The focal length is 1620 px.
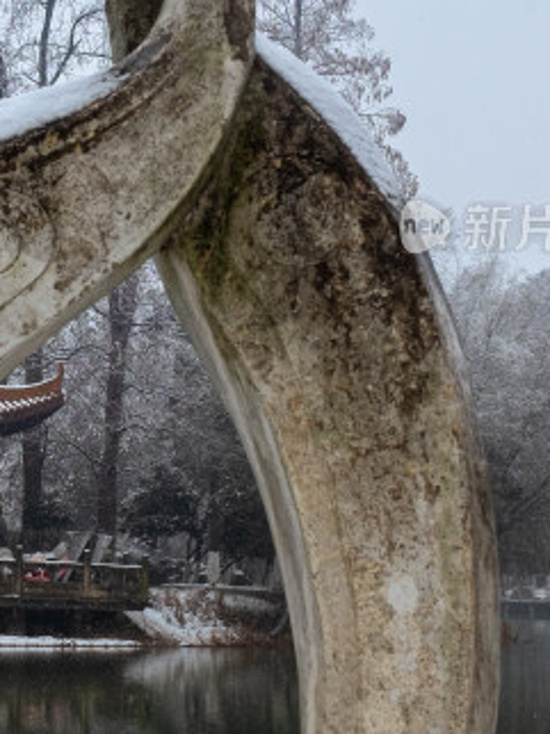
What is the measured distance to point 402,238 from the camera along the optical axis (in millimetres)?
3100

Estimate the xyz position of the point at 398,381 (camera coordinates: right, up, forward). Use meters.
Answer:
(0.23, -0.03, 3.05)

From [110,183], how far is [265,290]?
360 mm

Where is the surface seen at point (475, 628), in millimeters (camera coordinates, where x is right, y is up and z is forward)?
(356, -465, 3016)

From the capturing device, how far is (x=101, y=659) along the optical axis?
64.3ft

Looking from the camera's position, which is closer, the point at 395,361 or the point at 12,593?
the point at 395,361

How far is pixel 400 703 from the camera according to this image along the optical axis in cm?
301

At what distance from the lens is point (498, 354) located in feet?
83.9

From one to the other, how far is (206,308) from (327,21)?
23.7 meters

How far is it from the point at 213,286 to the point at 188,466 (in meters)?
20.6

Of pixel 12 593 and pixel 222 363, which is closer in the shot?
pixel 222 363

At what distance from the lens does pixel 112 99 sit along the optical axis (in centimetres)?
298

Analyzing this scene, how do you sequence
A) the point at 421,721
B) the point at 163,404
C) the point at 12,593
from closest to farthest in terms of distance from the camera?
the point at 421,721, the point at 12,593, the point at 163,404

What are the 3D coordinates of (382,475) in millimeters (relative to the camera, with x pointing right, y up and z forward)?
(194, -196, 3040)

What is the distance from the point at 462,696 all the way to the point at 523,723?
12427 mm

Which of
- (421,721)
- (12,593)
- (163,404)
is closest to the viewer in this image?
(421,721)

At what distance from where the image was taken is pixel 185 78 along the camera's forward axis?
3014mm

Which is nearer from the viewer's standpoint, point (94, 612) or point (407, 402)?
point (407, 402)

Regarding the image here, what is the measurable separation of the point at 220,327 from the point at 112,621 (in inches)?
761

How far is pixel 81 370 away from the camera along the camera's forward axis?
2541 cm

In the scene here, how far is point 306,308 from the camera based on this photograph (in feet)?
10.1

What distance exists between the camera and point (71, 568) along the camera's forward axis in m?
21.7

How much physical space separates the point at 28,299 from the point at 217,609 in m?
20.4
